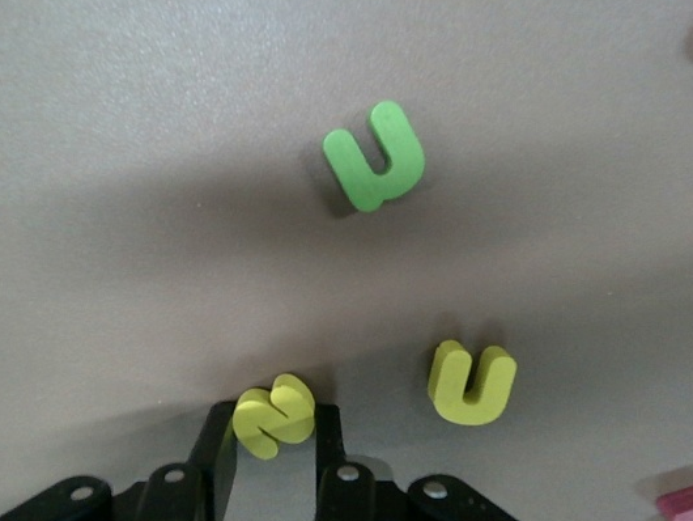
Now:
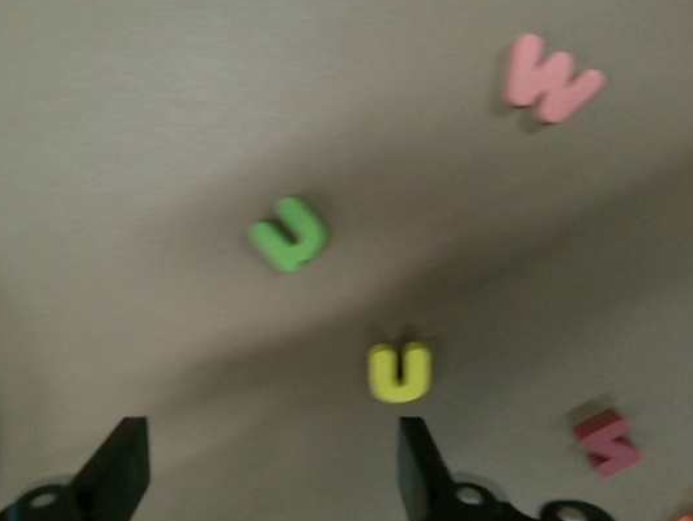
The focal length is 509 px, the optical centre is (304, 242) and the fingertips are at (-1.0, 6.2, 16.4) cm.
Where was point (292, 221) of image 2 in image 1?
[385, 139]
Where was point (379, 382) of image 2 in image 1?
[443, 393]
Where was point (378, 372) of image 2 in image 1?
[444, 378]
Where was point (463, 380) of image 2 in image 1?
[542, 409]
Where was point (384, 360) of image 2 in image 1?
[456, 364]
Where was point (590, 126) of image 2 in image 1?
out of view
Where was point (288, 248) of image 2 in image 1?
[369, 176]
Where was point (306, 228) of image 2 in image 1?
[400, 153]
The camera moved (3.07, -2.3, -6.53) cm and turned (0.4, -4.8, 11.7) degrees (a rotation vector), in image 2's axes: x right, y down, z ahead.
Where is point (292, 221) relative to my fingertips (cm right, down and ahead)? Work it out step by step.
In image 1: (385, 139)
Lens distortion: small
With the camera's turn undone = (385, 139) rotated by (-0.4, 4.8, -11.7) degrees = (406, 122)
Disparity in x = 406 - 292 = 114 px
Pixels from centre = 406 - 304 = 102 px
Depth = (focal length · move right - pixels from centre · move ahead) / disparity = (509 · 3.07 - 102 · (-6.53)) / 114 = (1562.63 - (-666.06)) / 114 = 2228.69 / 114 = 19.5 cm
Right of the camera = (x - centre x) · depth / focal length = (292 - 304) · 19.5 / 509 = -0.5 cm
Down from the camera = (y - centre y) · depth / focal length = (221 - 242) · 19.5 / 509 = -0.8 cm
From the fingertips = (right, down, depth) - fingertips = (-0.5, -0.8, 19.5) - (-1.0, 6.2, 16.4) = (0.5, -7.0, 3.1) cm
Is that point where the fingertips would close? no
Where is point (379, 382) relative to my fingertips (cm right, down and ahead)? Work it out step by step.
In image 1: (443, 393)
Lens distortion: small
With the camera's turn undone = (443, 393) rotated by (-0.4, 4.8, -11.7) degrees = (519, 365)
Disparity in x = 519 - 379 = 140 px
Pixels from centre = 519 - 304 = 215 px
Depth = (focal length · move right - pixels from centre · move ahead) / disparity = (509 · 3.07 - 215 · (-6.53)) / 140 = (1562.63 - (-1403.95)) / 140 = 2966.58 / 140 = 21.2 cm
Right of the camera = (x - centre x) · depth / focal length = (379 - 304) · 21.2 / 509 = 3.1 cm
Down from the camera = (y - centre y) · depth / focal length = (382 - 242) · 21.2 / 509 = 5.8 cm
From the fingertips = (right, down, depth) - fingertips = (3.1, 5.8, 21.2) - (-1.0, 6.2, 16.4) = (4.1, -0.4, 4.8) cm
Is that point where the fingertips would close? no
